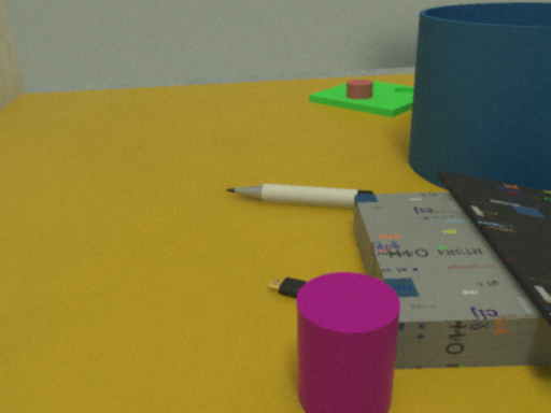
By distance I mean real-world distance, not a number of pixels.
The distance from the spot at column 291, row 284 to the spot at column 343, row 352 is 98 mm.
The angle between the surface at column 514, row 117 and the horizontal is 89°.
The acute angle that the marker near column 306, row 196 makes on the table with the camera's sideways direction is 13°.
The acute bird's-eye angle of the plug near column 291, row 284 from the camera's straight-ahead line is 65°.
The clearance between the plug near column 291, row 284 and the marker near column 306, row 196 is 97 mm.
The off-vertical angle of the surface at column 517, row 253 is 77°.
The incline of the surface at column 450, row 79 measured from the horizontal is 90°.
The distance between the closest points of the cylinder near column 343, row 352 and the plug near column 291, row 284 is 47 mm.
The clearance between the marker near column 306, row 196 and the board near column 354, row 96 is 225 mm.
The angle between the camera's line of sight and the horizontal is 26°.
